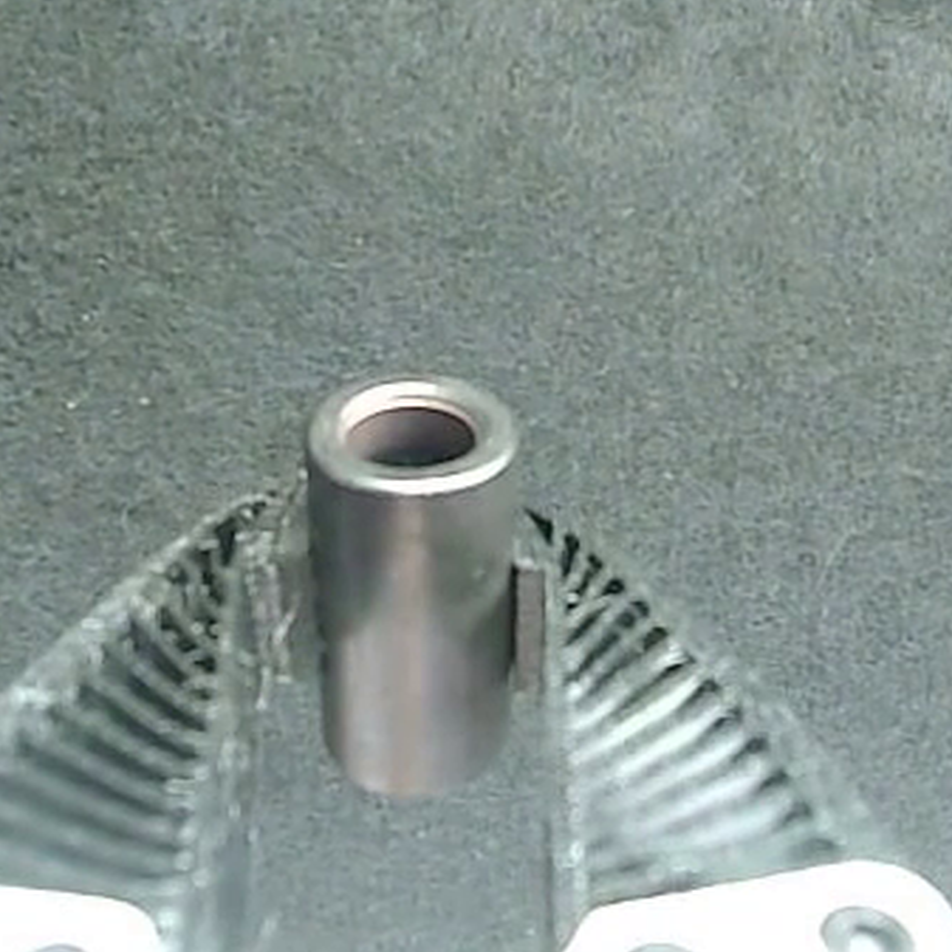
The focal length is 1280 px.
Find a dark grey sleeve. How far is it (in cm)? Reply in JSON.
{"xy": [413, 572], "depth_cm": 11.2}
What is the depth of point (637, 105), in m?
0.193
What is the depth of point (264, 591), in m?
0.114
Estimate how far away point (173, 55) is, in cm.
17.4
